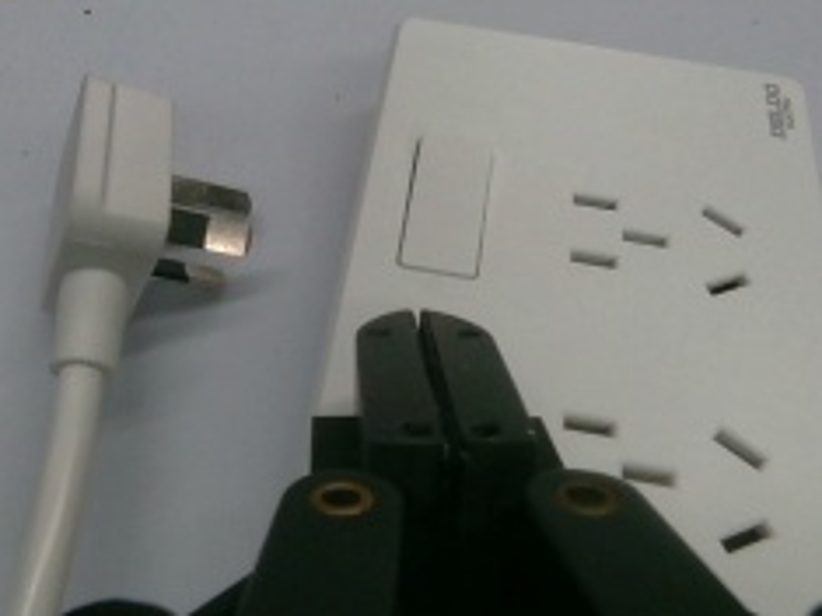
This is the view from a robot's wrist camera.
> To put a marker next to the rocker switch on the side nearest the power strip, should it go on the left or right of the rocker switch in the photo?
right
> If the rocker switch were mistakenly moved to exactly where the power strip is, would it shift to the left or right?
right
